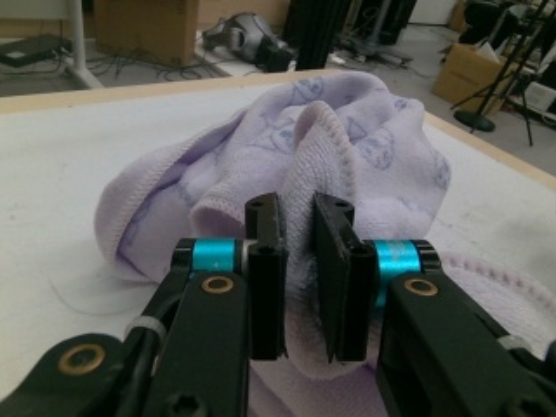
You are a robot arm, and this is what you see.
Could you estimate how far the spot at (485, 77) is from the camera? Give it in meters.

approximately 2.56 meters

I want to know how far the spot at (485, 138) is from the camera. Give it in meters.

approximately 2.38 meters

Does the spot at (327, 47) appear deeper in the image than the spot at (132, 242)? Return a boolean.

true

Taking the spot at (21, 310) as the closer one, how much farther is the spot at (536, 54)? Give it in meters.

approximately 2.70 meters

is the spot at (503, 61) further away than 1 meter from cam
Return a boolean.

true

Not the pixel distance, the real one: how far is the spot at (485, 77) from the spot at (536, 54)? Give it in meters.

approximately 0.68 meters

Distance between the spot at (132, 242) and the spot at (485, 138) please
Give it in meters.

approximately 2.62 meters

